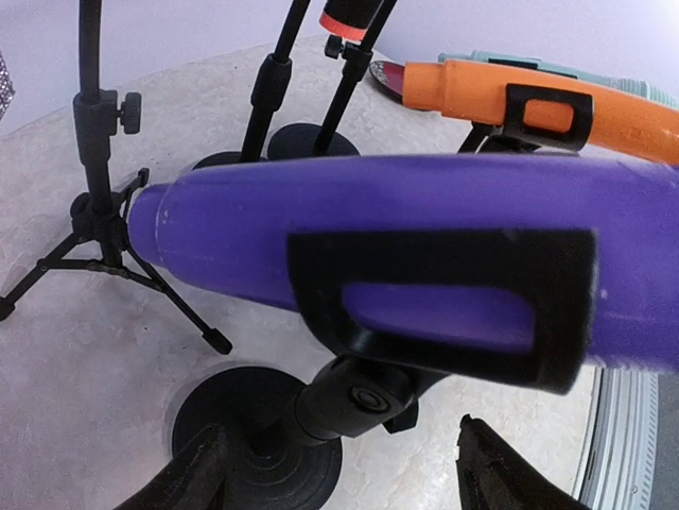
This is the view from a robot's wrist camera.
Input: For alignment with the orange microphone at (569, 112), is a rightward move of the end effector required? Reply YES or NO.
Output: YES
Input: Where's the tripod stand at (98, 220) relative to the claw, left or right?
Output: That's left.
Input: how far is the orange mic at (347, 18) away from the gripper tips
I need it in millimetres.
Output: The gap is 229 mm.
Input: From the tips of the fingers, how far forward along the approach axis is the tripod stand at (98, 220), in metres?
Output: Roughly 0.127 m.
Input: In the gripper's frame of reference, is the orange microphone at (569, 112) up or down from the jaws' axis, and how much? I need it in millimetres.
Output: Move the gripper 84 mm up.
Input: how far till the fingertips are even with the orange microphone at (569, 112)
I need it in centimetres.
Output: About 10.0 cm, forward only.
